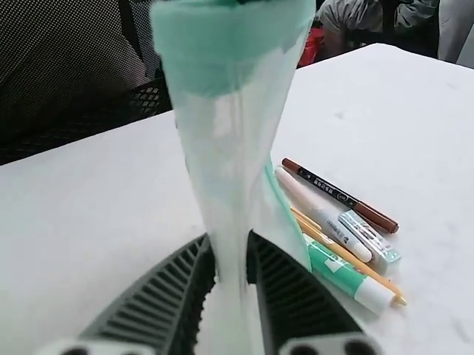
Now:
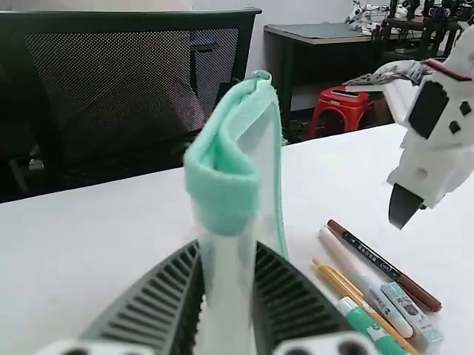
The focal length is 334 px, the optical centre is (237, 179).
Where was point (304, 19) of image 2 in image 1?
out of view
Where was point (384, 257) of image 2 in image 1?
[340, 188]
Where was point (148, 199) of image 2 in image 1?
[89, 165]
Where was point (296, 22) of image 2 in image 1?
out of view
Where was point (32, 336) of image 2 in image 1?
out of view
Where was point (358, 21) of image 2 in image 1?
out of view
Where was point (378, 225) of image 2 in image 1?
[333, 158]
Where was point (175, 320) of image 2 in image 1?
on the gripper
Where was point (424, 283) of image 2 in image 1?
[380, 207]
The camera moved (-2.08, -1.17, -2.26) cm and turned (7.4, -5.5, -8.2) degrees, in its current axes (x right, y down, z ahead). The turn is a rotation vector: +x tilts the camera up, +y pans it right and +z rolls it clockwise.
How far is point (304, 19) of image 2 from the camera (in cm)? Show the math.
In image 1: out of view, so can't triangulate
Depth by eye ≈ 225.6 cm
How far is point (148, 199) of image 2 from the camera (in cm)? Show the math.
In image 1: (89, 165)
Lens distortion: small
Without the rotation = (89, 165) rotated by (-7.4, 5.5, 8.2) degrees = (126, 190)
Disparity in x = 126 - 148 = -22 px
Pixels from centre = 126 - 237 = -111 px
Depth = (focal length × move right - pixels from centre × move ahead) / disparity = (334 × (-2.08) - (-111) × (-2.26)) / (-22) = (-694.72 - 250.86) / (-22) = -945.58 / (-22) = 43.0 cm
